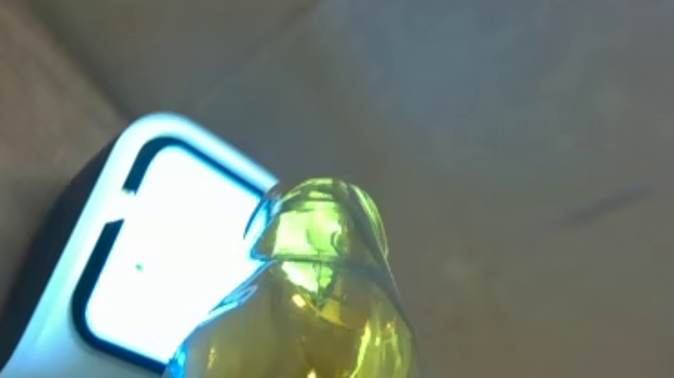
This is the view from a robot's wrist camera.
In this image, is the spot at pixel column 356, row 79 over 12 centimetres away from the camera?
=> yes
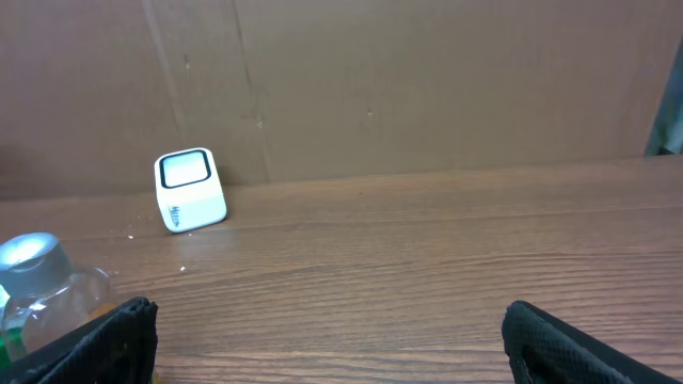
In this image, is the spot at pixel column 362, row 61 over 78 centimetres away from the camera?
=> no
